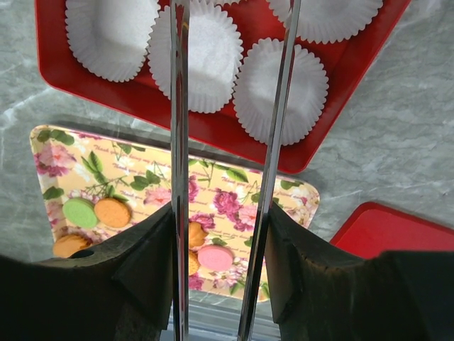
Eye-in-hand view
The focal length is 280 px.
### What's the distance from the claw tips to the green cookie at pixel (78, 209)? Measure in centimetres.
25.4

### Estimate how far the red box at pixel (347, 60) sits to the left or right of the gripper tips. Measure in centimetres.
8.6 right

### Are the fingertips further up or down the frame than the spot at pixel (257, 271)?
up

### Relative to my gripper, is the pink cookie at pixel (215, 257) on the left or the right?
left

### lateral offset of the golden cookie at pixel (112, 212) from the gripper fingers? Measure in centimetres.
13.5 left

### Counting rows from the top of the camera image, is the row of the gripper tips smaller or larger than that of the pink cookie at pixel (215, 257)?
smaller

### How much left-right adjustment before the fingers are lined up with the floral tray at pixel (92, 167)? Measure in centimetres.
14.7 left

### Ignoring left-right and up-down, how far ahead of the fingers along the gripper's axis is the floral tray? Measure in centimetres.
11.1

